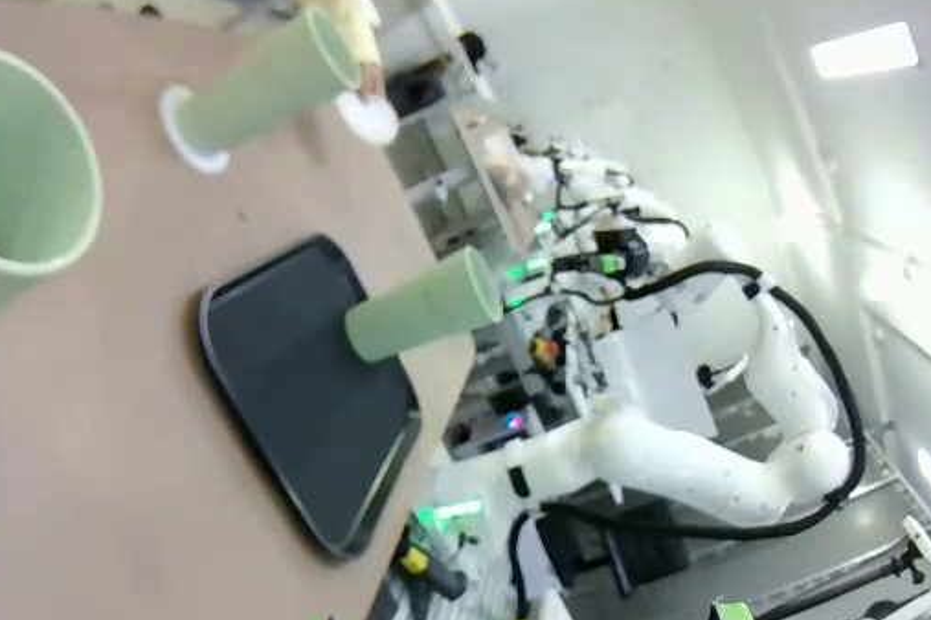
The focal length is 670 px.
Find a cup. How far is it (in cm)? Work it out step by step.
Position in the image: (454, 298)
Edge pixels: (412, 279), (432, 340)
Size in pixels = √((432 − 412)² + (340 − 279)²) = 64 px
Physical size ≈ 6.9 cm
Distance from the camera = focal length × physical size ÷ size in pixels = 670 × 6.9 ÷ 64 = 72.2 cm
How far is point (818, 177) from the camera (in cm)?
327.2
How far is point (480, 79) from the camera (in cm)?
316.9
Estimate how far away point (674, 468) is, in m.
1.00
